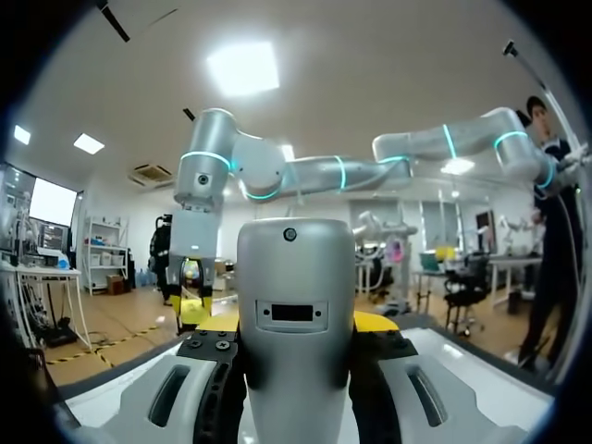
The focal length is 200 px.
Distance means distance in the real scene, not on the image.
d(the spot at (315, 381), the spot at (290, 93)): 2.3m.
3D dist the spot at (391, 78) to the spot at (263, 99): 1.4m.
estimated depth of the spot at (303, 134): 2.6m.
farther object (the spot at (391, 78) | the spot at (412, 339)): The spot at (391, 78).
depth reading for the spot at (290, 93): 1.8m.
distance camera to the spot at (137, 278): 3.5m.
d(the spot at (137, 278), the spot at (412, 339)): 5.5m.
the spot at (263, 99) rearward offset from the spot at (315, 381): 1.8m.
